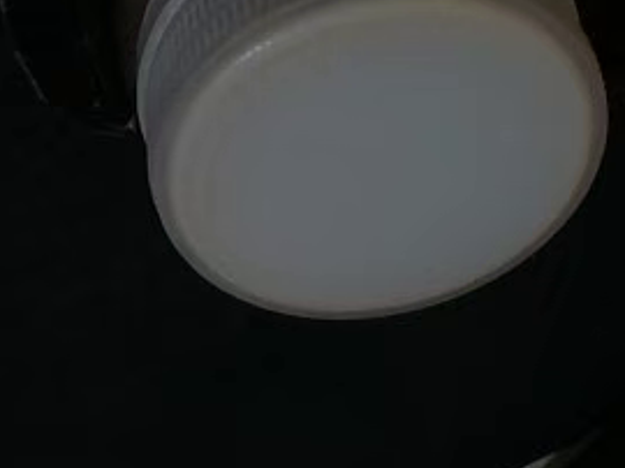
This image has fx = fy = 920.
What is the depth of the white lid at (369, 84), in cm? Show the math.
True size ≈ 3.2 cm
Edge pixels: (152, 167), (572, 8)
Size in pixels = √((572 - 152)² + (167 - 8)²) = 449 px
Distance from the camera = focal length · true size / size in pixels = 920 · 3.2 / 449 = 6.6 cm
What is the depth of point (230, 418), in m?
0.621
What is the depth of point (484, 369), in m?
0.606
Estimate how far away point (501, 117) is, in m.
0.066
